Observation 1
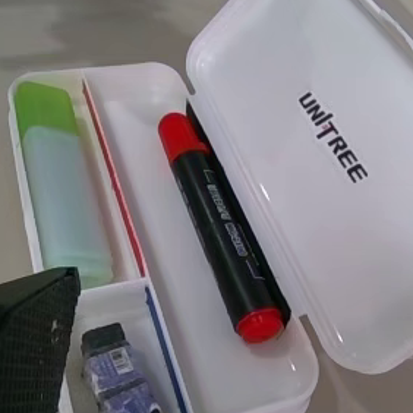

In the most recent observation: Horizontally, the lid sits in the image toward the right.
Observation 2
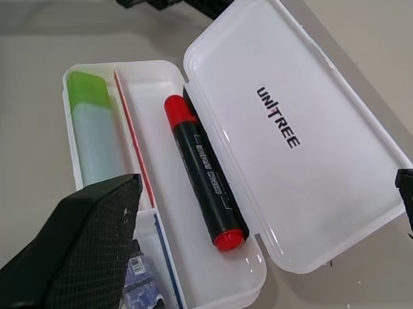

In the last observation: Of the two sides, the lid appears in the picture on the right.
